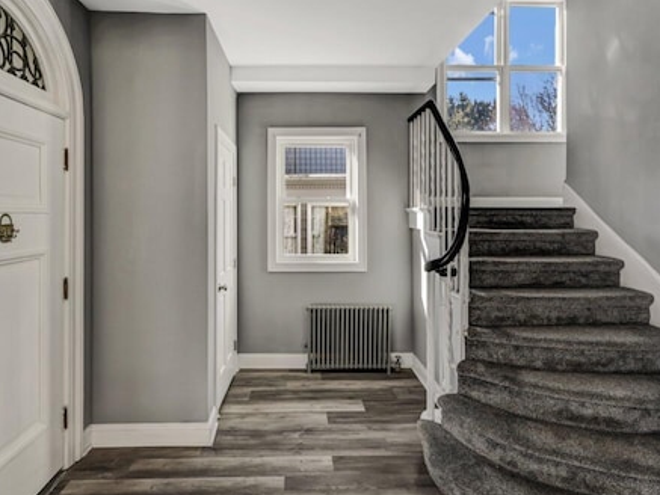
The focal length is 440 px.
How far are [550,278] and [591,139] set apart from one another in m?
1.18

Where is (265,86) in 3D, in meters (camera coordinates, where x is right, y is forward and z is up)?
(-0.57, 3.75, 1.40)

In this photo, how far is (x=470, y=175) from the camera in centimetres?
429

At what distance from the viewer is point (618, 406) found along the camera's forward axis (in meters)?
2.12

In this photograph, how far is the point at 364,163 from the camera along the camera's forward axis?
4.05m

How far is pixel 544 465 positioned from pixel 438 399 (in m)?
0.59

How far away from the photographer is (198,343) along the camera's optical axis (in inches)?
105

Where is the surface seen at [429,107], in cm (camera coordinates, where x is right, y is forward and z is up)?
(66, 299, 94)

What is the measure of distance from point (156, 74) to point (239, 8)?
24.7 inches

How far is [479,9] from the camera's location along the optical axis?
2.59 meters

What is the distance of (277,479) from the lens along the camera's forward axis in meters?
2.42

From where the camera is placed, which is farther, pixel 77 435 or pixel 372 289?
pixel 372 289

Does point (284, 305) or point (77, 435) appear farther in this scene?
point (284, 305)

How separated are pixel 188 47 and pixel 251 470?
2.45 metres

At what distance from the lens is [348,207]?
4157 millimetres

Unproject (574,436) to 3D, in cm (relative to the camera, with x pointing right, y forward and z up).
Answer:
(106, 207, -82)

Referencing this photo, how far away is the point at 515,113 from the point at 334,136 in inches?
70.0

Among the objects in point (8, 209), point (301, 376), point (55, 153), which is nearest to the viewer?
point (8, 209)

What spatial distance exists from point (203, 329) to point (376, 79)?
7.94 feet

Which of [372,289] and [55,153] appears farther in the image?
[372,289]

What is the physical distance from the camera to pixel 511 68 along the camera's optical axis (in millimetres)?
4296

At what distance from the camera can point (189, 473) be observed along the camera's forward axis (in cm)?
245

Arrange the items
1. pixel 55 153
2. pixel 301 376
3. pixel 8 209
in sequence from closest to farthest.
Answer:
1. pixel 8 209
2. pixel 55 153
3. pixel 301 376
